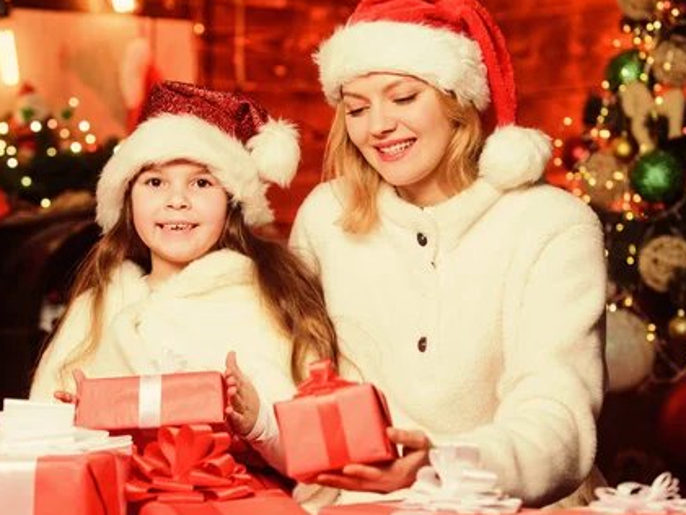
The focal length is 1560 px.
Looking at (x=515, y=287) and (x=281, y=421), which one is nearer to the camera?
(x=281, y=421)

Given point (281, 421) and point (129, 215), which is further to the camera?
point (129, 215)

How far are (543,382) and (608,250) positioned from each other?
2.72m

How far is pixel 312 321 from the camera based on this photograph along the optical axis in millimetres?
2867

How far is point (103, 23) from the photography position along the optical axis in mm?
6658

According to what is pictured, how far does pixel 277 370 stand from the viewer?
2.80 metres

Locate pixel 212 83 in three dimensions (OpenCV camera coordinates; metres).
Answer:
(-0.60, -0.79, 7.14)

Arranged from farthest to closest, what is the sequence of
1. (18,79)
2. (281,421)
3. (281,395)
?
(18,79)
(281,395)
(281,421)

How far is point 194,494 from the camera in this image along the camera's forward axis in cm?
227

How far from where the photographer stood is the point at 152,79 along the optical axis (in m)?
6.59

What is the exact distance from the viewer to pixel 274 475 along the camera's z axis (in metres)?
2.70

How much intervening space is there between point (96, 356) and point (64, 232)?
2587mm

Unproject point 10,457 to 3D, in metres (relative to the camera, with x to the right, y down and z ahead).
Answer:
(-0.46, 0.27, 2.14)

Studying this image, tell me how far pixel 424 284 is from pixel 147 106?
681mm

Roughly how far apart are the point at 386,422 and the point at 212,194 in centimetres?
92

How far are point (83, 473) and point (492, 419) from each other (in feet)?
3.19

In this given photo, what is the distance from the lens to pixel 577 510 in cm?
204

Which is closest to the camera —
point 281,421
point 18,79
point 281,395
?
point 281,421

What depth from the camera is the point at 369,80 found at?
290 cm

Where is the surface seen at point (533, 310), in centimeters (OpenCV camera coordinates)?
(34, 9, 275)

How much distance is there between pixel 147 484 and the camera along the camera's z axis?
88.4 inches

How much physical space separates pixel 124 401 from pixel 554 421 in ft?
2.31

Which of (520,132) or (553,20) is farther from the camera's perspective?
(553,20)
